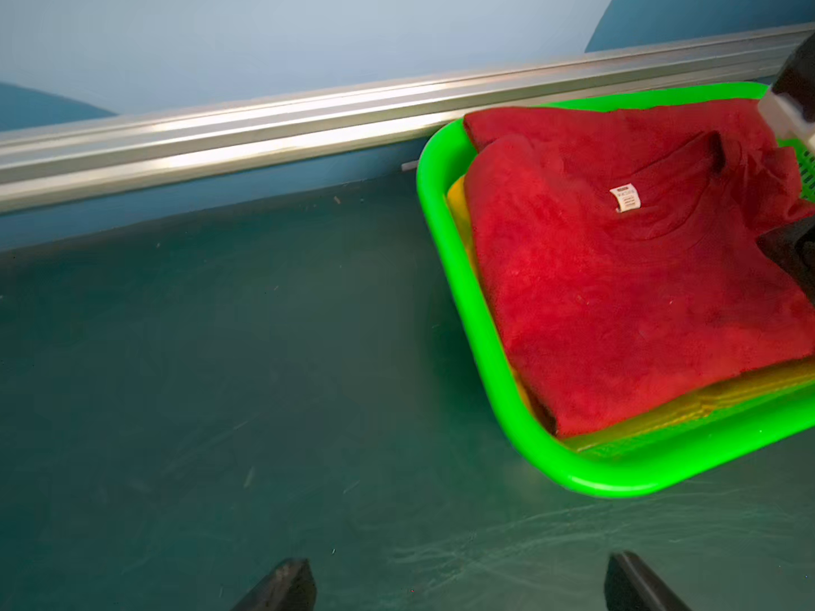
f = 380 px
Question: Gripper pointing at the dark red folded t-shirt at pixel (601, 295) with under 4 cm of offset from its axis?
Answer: No

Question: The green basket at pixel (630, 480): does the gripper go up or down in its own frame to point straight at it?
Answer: Down

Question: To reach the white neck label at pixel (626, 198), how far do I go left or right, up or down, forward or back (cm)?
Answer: Right: 13.2 cm; up: 3.6 cm; forward: 25.6 cm

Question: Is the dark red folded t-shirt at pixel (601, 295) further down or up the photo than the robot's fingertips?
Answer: Up

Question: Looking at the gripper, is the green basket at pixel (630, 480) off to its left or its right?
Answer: Right

